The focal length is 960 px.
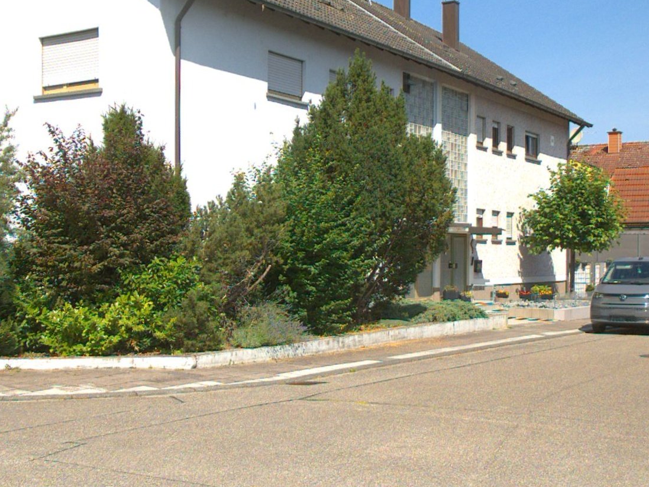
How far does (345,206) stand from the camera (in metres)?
18.1

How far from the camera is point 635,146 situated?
57.0 metres

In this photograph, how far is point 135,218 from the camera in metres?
14.2

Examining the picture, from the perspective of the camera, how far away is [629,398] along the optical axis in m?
11.4

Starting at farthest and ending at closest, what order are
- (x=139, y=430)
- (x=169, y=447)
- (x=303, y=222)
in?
(x=303, y=222)
(x=139, y=430)
(x=169, y=447)

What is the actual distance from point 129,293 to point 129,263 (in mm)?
475

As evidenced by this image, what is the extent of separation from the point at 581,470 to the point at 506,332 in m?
15.1

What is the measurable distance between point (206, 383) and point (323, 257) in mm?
5226

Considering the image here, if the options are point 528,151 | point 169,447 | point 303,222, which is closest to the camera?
point 169,447

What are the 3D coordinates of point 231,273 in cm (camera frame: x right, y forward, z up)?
(-150, 1536, -47)

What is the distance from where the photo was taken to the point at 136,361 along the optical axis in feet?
44.7

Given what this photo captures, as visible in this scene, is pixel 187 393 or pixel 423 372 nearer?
pixel 187 393

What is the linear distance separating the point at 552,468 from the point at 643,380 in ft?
22.3

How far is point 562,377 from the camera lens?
44.1 ft

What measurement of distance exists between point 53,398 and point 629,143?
5175 centimetres

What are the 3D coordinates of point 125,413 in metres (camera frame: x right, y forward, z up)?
(-2.10, 10.08, -1.71)

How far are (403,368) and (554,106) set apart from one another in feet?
76.7

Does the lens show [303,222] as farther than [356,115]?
No

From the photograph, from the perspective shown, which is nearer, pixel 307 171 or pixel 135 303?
pixel 135 303

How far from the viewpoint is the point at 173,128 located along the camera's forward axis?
1786 cm

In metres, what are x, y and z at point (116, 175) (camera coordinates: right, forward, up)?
(-3.19, 14.64, 0.99)

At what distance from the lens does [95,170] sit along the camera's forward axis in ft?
46.3

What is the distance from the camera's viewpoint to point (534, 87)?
38964mm
